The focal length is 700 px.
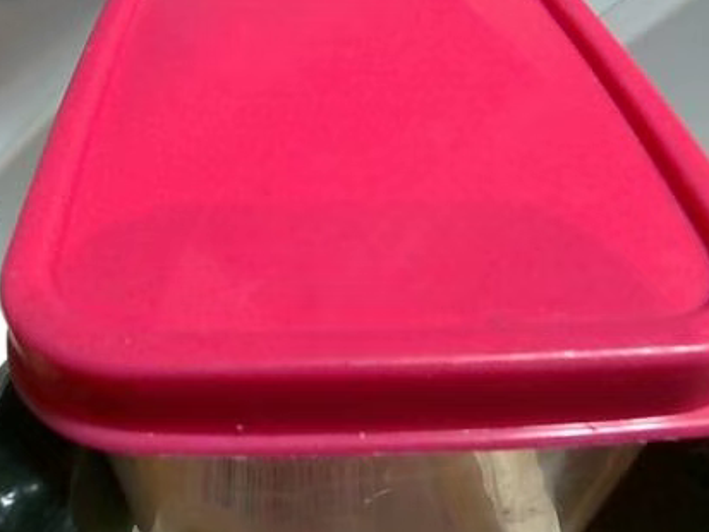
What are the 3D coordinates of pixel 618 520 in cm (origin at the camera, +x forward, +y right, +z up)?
(7.6, 2.7, -2.6)

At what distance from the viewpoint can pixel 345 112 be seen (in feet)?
0.225

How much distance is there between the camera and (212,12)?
7.9 cm

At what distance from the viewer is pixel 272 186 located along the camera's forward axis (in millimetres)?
62

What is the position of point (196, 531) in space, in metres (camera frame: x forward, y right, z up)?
(0.073, -0.017, -0.028)

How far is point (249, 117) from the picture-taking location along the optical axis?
67 millimetres

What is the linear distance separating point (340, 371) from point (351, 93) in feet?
0.104

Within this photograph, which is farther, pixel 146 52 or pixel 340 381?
pixel 146 52

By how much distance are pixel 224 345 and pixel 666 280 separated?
0.036m

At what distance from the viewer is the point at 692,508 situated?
0.221 ft

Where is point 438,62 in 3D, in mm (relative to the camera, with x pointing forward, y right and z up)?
(74, 9, 22)

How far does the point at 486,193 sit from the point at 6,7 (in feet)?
1.552

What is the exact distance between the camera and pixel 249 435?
55mm

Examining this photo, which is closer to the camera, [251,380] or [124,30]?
[251,380]

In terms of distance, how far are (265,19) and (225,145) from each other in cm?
2.2

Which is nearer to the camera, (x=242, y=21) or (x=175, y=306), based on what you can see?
(x=175, y=306)

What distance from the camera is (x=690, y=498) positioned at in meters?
0.067

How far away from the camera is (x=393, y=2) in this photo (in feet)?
0.268

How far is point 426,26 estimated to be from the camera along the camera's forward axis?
0.078m

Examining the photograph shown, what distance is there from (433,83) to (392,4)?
0.053 feet
